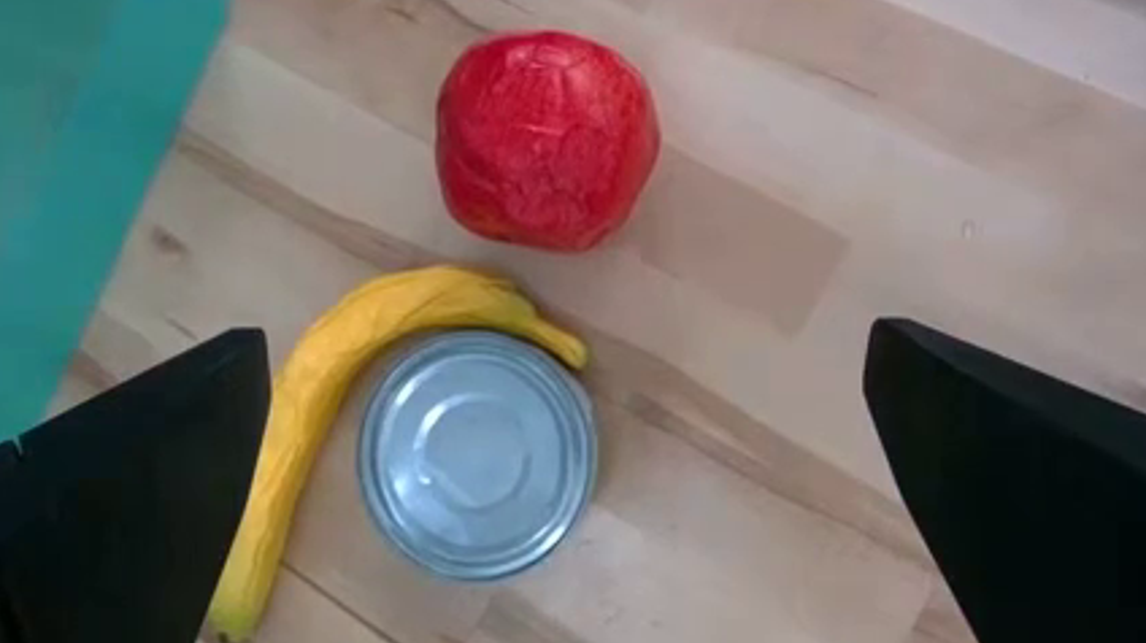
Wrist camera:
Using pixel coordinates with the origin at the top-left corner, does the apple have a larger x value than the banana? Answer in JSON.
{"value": "yes"}
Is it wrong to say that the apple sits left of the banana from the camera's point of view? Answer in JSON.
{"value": "yes"}
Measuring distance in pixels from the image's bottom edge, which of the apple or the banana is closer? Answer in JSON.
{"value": "the banana"}
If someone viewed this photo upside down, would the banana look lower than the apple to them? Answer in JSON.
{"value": "no"}
